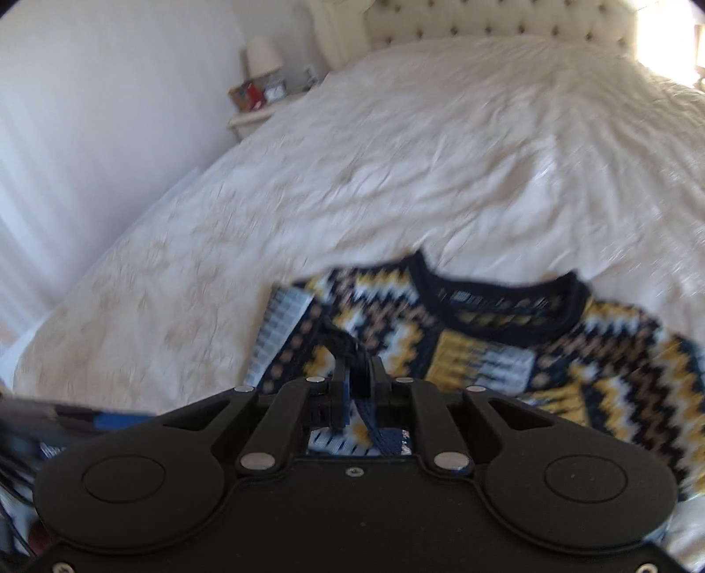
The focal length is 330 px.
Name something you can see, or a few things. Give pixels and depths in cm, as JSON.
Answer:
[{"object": "nightstand", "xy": [254, 117], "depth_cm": 149.1}]

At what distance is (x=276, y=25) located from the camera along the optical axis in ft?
4.483

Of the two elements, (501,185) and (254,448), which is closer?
(254,448)

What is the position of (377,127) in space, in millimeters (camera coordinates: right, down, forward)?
(47, -363, 673)

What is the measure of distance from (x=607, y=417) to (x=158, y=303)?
0.554 meters

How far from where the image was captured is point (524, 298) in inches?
11.25

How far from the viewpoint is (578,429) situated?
0.058 meters

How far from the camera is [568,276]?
0.273 metres

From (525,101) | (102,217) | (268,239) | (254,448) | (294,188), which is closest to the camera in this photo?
(254,448)

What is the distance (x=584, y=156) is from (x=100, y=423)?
28.19 inches

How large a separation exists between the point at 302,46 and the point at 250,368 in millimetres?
1845

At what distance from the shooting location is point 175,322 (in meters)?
0.395

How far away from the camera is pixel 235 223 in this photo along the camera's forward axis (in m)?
0.528

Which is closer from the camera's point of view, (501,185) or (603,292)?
(603,292)

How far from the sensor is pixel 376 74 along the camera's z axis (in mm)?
1015

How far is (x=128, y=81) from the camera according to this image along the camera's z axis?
3.287 ft

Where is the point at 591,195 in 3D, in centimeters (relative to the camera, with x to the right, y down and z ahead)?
(32.0, -12.8, 35.2)

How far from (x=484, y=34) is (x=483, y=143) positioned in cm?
105.5
